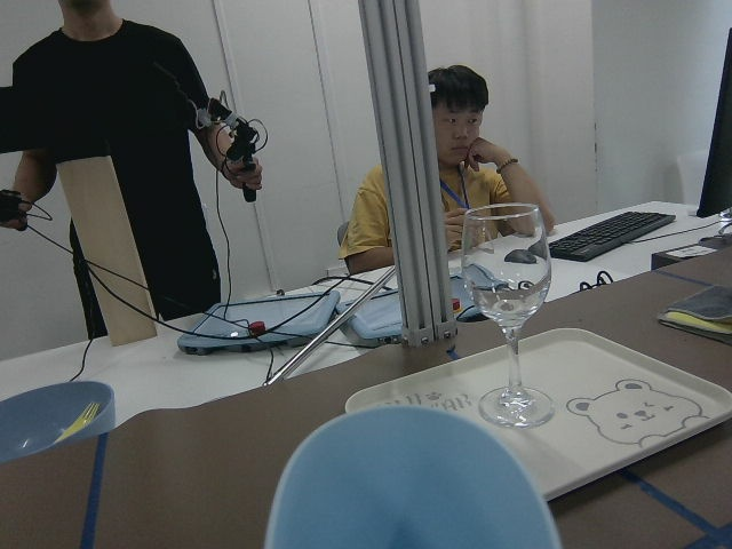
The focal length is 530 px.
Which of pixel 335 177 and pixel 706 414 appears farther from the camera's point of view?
pixel 335 177

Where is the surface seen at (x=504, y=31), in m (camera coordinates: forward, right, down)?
(2.422, 0.631, -1.122)

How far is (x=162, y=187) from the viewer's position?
1.404 metres

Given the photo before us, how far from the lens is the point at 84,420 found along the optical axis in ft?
2.332

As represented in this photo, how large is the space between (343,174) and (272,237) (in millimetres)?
454

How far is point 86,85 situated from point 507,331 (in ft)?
3.284

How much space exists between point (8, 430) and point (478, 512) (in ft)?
2.372

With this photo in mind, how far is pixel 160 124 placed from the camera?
1.068m

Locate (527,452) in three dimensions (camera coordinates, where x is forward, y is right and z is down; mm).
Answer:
(446, 135, 147)

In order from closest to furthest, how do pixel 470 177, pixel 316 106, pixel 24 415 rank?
pixel 24 415, pixel 470 177, pixel 316 106

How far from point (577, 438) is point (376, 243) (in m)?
1.119

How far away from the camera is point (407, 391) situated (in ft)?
1.851

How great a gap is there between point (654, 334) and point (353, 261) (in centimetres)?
99.6

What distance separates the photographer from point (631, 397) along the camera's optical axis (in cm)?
50.2

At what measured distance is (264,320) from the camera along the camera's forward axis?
3.476ft

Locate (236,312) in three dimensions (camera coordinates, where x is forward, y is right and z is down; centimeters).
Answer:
(112.9, -27.6, 7.5)

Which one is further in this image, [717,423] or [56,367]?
[56,367]

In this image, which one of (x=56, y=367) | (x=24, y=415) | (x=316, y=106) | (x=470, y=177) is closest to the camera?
(x=24, y=415)

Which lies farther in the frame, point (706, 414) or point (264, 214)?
point (264, 214)

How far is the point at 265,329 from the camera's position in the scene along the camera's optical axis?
100.2 centimetres

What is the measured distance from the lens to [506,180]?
152.3 centimetres

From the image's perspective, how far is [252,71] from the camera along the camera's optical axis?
2294 mm

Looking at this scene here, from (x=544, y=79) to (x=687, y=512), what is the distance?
2341mm
